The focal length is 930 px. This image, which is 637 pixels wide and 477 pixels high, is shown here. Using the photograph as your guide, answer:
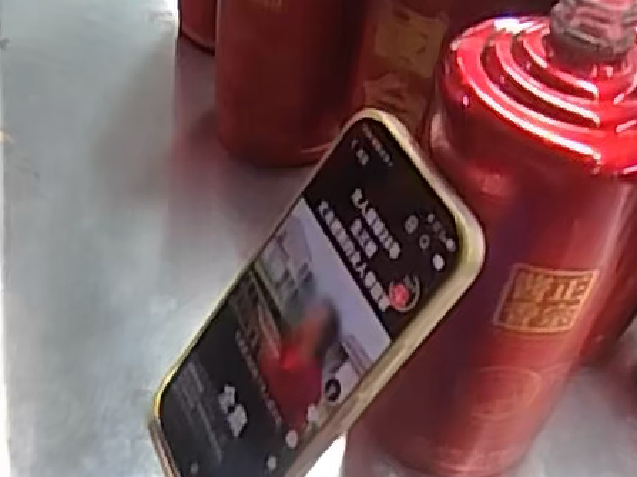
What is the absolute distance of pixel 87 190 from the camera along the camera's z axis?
1.602ft

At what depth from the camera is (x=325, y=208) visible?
1.048 ft

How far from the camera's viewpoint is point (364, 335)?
297 mm

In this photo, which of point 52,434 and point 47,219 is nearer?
point 52,434

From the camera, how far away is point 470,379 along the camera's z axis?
0.335m

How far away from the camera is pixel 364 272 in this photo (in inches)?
11.89

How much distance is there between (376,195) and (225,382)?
0.097 metres

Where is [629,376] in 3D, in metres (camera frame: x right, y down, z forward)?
(0.145, 0.065, 0.439)

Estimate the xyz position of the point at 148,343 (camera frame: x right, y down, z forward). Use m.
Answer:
(-0.074, 0.046, 0.410)

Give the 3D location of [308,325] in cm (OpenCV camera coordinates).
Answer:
(-0.3, 3.0, 31.9)

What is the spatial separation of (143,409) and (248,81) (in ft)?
0.619

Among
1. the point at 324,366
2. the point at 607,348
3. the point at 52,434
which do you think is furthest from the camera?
the point at 607,348

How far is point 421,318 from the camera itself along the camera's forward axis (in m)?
0.281

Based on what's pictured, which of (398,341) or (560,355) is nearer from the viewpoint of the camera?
(398,341)

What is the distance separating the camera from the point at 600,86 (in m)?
0.276

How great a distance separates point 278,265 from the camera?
0.337 metres

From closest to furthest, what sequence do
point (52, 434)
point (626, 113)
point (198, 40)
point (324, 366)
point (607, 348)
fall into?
point (626, 113), point (324, 366), point (52, 434), point (607, 348), point (198, 40)

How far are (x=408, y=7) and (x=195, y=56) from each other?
0.238m

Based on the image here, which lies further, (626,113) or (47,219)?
(47,219)

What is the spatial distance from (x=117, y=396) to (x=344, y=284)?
0.439 feet

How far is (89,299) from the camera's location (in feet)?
1.399

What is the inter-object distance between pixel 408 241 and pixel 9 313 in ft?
0.675

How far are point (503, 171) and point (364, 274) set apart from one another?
0.181 feet
